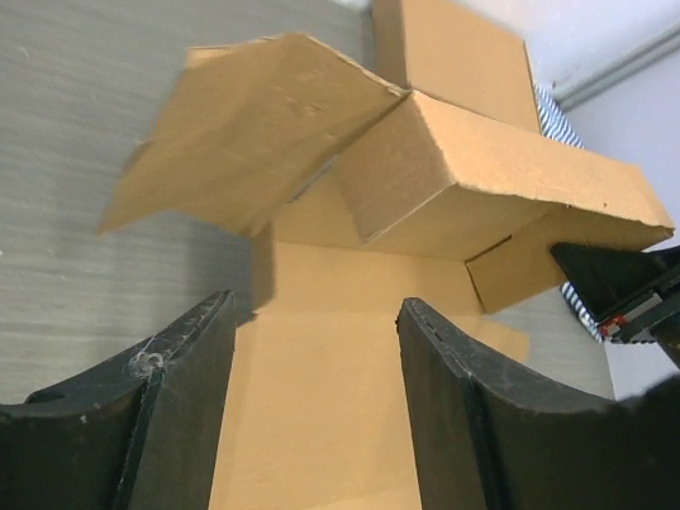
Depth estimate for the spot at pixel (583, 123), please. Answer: 93.5 cm
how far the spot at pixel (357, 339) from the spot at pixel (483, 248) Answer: 16.1 cm
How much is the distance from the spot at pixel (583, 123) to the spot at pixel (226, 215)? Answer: 83.0 cm
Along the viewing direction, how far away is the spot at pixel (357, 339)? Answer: 42.2 cm
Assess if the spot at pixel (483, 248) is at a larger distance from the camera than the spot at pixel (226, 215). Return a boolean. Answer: true
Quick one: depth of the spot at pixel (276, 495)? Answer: 39.4 cm
